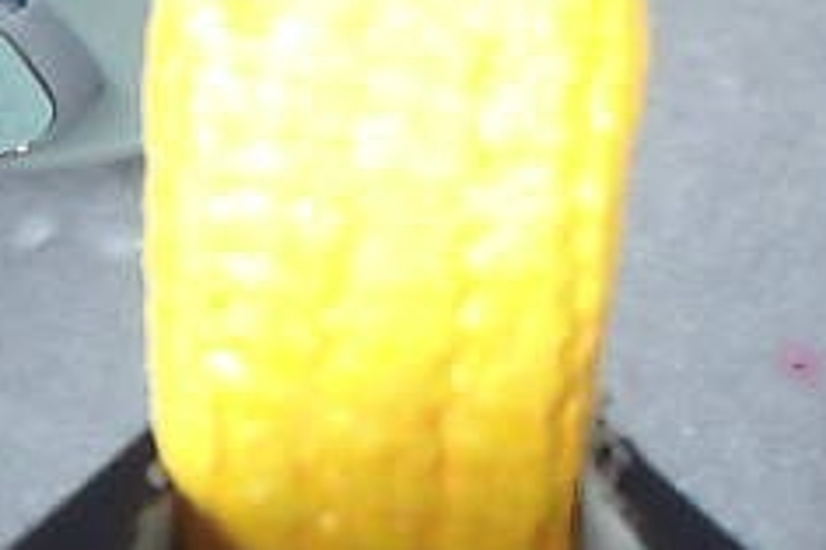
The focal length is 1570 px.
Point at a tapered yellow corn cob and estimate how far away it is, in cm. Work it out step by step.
Pixel: (393, 29)
Edge pixels: (148, 229), (616, 240)
Size in the image = √((616 - 148)² + (240 - 229)²) = 468 px
Actual size ≈ 3.3 cm
Distance from the camera = focal length · actual size / size in the image = 1570 · 3.3 / 468 = 11.1 cm
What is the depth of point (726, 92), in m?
0.43
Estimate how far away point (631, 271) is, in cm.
40.8
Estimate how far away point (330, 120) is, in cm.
10.7
